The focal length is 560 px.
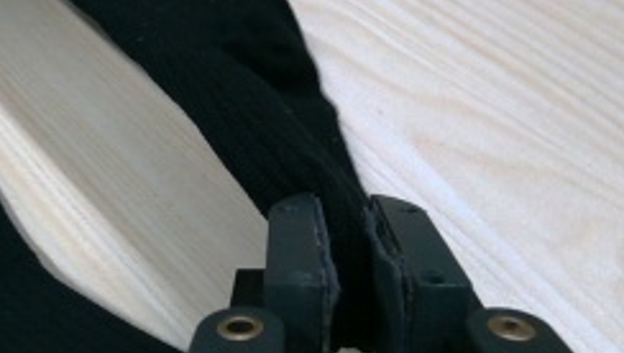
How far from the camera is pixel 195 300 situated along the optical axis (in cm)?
16.8

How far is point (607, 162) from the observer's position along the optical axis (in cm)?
19.9

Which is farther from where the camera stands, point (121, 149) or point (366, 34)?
point (366, 34)

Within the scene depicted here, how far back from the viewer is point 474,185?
7.57 inches

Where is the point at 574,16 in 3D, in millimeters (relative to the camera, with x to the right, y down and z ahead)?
(108, -66, 235)

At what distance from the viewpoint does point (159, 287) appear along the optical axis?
0.558ft

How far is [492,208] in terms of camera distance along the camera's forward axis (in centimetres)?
18.8

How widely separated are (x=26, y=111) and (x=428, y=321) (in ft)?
0.594

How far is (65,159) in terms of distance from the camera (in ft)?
0.633

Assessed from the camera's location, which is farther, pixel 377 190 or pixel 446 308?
pixel 377 190

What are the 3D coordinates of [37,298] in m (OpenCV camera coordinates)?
(-0.084, 0.037, 0.164)

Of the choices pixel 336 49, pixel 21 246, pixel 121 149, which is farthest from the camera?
pixel 336 49

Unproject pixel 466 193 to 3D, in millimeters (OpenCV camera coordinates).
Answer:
(52, 6, 191)

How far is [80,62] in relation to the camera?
21.5cm

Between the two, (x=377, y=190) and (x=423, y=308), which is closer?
(x=423, y=308)

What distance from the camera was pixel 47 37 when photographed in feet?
0.727

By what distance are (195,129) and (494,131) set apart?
10.8cm

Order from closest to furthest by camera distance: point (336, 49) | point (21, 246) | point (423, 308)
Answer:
point (423, 308)
point (21, 246)
point (336, 49)

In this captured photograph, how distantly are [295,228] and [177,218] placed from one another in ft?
0.315

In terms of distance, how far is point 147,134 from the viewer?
19.9cm

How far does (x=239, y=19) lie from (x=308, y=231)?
0.464 ft

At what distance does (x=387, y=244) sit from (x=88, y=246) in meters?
0.120

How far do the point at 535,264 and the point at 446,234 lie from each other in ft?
0.097
